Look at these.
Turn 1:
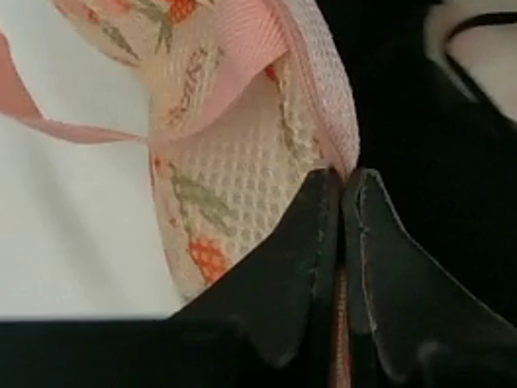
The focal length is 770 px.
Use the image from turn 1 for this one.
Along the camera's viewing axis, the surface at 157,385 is 3.3cm out.
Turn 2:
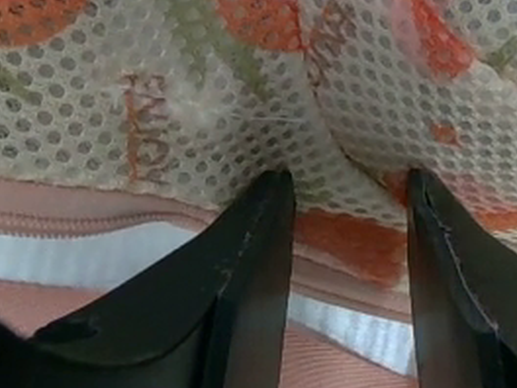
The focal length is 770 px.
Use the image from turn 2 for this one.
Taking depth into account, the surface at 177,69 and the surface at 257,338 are 4.9cm apart.
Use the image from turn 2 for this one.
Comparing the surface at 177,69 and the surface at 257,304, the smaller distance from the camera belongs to the surface at 257,304.
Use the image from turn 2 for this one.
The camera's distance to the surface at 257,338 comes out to 10.3cm.
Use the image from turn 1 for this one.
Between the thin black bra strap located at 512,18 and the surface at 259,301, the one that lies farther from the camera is the thin black bra strap located at 512,18.
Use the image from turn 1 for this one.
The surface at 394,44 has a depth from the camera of 29.0cm.
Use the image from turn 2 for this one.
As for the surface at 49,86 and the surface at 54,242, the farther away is the surface at 54,242.
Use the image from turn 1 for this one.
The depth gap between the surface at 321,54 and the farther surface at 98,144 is 23.2cm.
